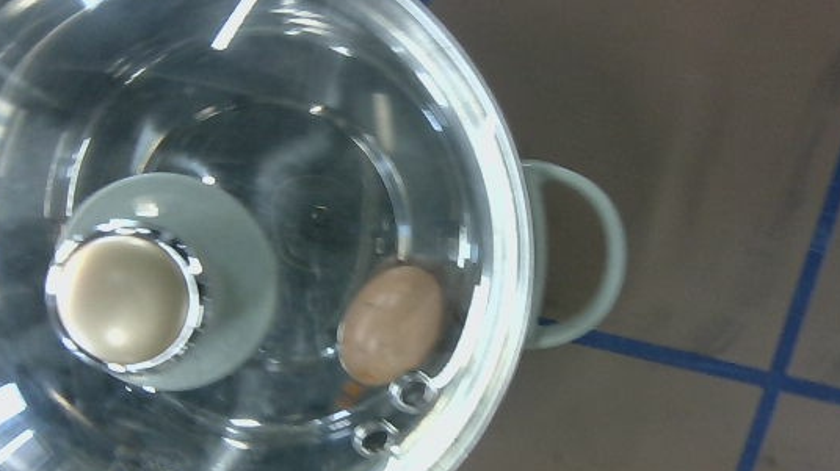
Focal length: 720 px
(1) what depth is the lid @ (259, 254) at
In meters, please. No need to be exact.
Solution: 0.23 m
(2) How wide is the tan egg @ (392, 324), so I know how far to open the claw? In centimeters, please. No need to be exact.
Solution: 4 cm
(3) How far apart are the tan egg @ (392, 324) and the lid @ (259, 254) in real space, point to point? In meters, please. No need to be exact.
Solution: 0.08 m
